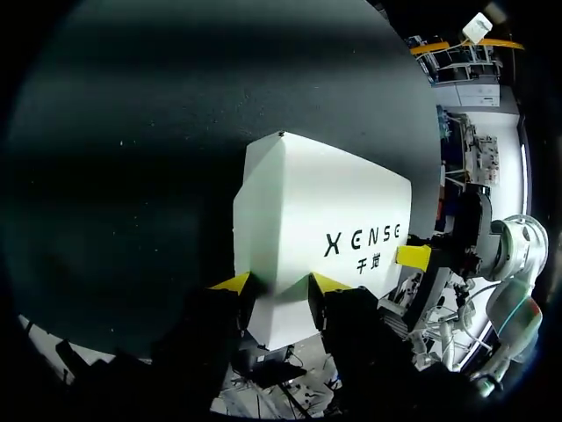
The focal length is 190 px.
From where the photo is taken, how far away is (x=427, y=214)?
14.99 inches

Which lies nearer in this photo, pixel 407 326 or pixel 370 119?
pixel 370 119

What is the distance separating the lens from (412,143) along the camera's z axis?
28.0cm

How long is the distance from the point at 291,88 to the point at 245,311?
167 millimetres

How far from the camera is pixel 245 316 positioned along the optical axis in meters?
0.082

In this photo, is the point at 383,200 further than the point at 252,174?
Yes

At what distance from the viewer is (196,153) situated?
0.354ft

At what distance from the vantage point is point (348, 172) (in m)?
0.116

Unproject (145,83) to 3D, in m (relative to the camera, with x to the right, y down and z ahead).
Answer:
(-0.093, -0.084, 0.078)

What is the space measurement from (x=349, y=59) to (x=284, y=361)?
1.250 m

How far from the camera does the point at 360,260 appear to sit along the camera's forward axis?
133 millimetres

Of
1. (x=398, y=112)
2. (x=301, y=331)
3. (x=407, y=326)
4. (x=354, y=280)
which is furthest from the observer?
(x=407, y=326)

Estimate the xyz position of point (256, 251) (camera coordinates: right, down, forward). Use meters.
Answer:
(-0.015, 0.026, 0.105)

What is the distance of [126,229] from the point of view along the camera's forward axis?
0.088 metres

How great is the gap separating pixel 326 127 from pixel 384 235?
114 millimetres

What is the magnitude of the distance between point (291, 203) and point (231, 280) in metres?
0.053

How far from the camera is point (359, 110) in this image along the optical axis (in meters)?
0.184

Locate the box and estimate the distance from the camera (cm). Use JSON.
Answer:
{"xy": [325, 221], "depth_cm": 10.8}
